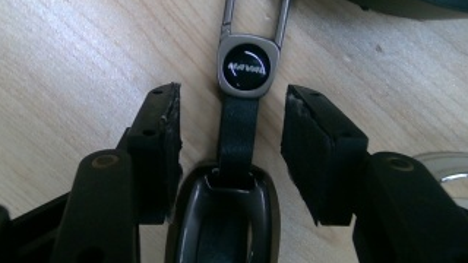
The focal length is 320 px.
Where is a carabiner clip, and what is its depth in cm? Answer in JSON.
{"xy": [247, 57], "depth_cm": 9.2}
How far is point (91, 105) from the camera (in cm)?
11.9
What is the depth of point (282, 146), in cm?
10.4
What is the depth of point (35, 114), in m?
0.119
